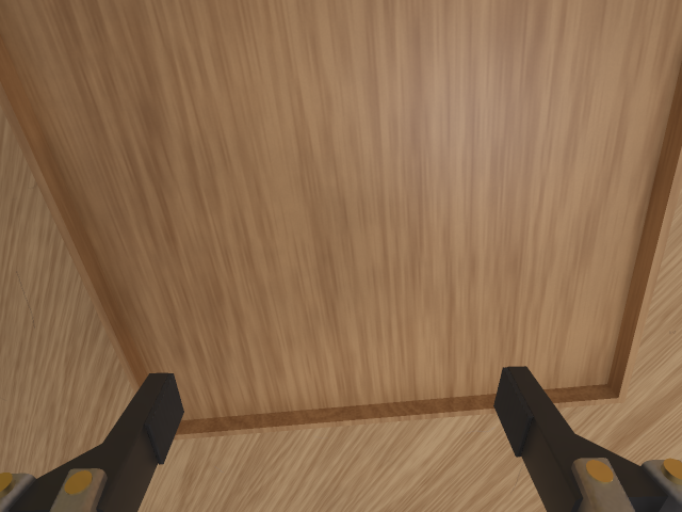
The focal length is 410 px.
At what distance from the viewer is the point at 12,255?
0.187 meters

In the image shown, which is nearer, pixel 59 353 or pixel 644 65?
pixel 644 65

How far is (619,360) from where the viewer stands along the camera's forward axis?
0.204 metres

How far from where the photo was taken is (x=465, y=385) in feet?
0.713

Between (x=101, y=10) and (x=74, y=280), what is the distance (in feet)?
0.387

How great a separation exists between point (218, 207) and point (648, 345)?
0.224 meters

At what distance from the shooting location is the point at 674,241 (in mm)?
183

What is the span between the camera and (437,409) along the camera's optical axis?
0.215 meters

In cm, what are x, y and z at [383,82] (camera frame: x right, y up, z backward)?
(1.6, 6.4, -15.1)

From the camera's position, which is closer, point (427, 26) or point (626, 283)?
point (427, 26)

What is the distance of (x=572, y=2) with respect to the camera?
0.139 metres

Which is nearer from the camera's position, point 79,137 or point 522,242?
point 79,137

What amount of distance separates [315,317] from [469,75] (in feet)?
0.404

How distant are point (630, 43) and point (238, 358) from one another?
0.213m

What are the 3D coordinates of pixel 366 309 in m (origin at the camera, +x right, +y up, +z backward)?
(0.012, -0.026, -0.196)

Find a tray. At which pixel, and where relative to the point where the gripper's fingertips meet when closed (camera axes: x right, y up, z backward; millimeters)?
(356,194), offset (7, 62, -61)

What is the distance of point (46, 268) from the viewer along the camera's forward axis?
0.622ft

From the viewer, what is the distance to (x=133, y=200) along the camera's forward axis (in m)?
0.171
